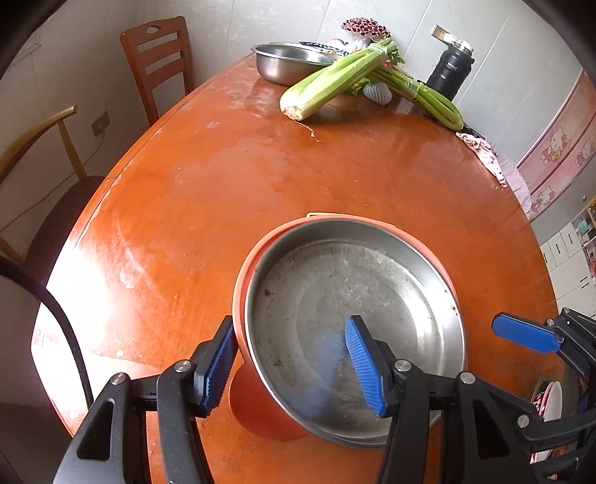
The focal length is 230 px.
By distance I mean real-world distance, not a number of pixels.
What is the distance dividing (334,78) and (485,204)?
1.090 feet

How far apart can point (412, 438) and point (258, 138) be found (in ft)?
0.894

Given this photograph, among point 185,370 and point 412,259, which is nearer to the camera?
point 185,370

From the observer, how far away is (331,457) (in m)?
0.096

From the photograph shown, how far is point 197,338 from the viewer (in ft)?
0.401

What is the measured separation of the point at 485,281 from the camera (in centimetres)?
21.0

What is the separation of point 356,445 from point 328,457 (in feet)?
0.141

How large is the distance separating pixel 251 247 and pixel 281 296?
52mm

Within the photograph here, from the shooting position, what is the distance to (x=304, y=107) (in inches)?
9.96

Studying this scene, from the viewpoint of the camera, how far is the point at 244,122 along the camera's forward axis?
10.10 inches

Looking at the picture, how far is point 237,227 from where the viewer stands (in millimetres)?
172

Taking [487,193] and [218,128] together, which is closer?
[218,128]

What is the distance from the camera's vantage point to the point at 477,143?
1.436 feet

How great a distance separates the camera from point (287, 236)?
136 mm

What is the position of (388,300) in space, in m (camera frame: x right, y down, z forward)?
(0.060, 0.038, 0.141)

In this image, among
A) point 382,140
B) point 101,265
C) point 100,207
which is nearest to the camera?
point 101,265

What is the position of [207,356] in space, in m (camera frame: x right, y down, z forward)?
(-0.035, 0.044, 0.077)

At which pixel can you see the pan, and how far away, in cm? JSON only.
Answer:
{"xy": [354, 299], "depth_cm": 13.8}
